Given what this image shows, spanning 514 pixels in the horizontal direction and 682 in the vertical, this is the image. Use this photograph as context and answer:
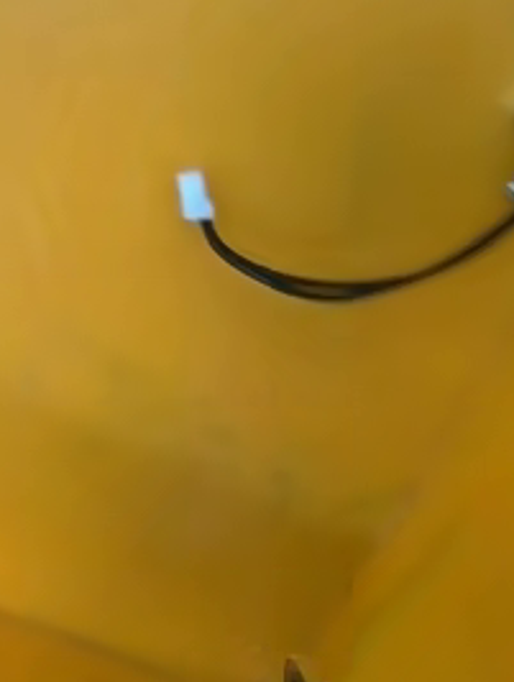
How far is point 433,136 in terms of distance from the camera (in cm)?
18.7

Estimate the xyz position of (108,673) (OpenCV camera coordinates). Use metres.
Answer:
(-0.035, 0.078, 0.233)

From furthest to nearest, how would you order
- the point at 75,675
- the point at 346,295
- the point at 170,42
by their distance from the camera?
the point at 75,675
the point at 346,295
the point at 170,42

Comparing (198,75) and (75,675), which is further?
(75,675)

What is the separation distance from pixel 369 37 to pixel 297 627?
0.133 m

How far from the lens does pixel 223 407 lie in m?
0.208

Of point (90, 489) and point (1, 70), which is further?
point (90, 489)

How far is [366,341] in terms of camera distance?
203mm

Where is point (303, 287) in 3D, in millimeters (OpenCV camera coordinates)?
(9, -10, 198)

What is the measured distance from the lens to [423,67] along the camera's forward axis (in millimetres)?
181

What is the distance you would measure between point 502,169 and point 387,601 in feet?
0.304

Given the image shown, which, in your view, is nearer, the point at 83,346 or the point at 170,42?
the point at 170,42

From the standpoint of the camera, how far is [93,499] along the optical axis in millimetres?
216

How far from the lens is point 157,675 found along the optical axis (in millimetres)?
237

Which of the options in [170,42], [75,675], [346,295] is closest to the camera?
[170,42]

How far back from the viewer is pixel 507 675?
0.538 feet

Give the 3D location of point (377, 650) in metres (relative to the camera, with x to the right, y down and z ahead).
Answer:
(0.025, 0.065, 0.207)

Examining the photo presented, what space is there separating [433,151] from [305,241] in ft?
0.096

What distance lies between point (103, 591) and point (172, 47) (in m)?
0.120

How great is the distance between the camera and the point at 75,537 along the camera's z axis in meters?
0.220

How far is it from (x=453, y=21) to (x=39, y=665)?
161 mm

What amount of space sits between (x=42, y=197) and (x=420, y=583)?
107 mm

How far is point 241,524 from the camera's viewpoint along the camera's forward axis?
22.1 cm
